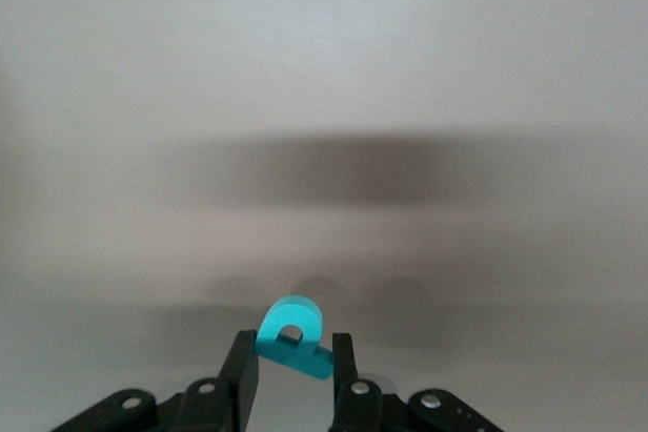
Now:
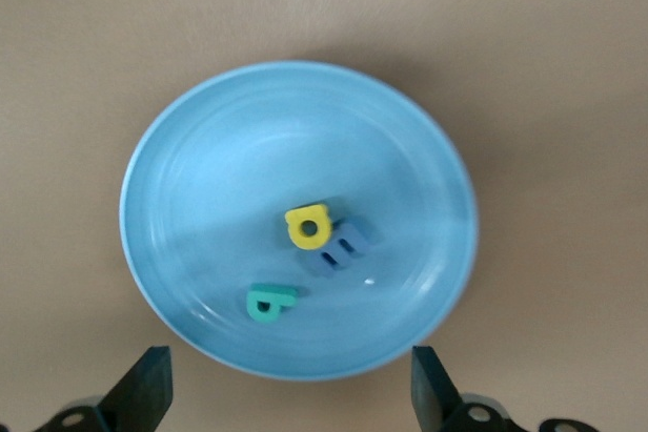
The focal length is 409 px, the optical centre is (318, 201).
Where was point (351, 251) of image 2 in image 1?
out of view
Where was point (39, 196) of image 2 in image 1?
out of view
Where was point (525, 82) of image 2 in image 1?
[26, 25]
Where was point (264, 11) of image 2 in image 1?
out of view
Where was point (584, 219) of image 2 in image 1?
[113, 236]
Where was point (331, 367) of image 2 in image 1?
out of view
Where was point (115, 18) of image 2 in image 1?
out of view
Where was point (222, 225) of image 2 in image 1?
out of view
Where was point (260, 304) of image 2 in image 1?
out of view
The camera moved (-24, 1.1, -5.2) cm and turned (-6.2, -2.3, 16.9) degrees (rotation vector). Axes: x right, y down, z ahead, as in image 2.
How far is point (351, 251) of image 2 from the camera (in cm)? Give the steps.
Same point in image 1: out of view, so can't triangulate
Depth: about 24.8 cm
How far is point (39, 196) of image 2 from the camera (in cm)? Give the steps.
Same point in image 1: out of view, so can't triangulate
Depth: about 24.6 cm
